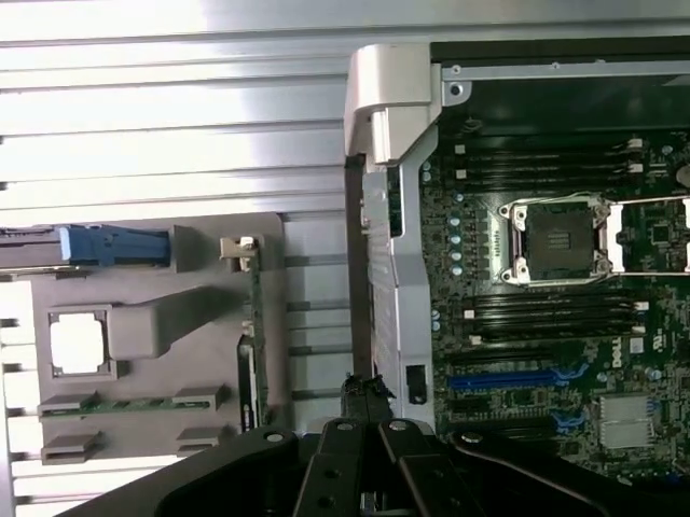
The point at (585, 212) or the point at (433, 88): which one is nearer the camera? Reply in plain English.
Looking at the point at (585, 212) and the point at (433, 88), the camera sits closer to the point at (433, 88).
Is the point at (212, 383) out past 700 millimetres from the camera? Reply YES or NO.
NO
Please report the distance between the lens and the point at (458, 141). Reply in plain English.
The distance from the camera to the point at (458, 141) comes out to 346 millimetres.
Quick one: depth of the point at (441, 194)? Reply in plain English.
The point at (441, 194) sits 356 millimetres from the camera.
Checking: how far is the point at (539, 336) from the point at (458, 141)? Reply in plain English.
Between the point at (539, 336) and the point at (458, 141), the distance is 179 millimetres.
How far into the scene is the point at (532, 408), counting from the camera? Reply in plain English.
The photo places the point at (532, 408) at a depth of 366 millimetres.
Where along the depth axis is the point at (539, 336), counting from the camera? Reply in plain English.
In camera coordinates, the point at (539, 336) has a depth of 362 millimetres.
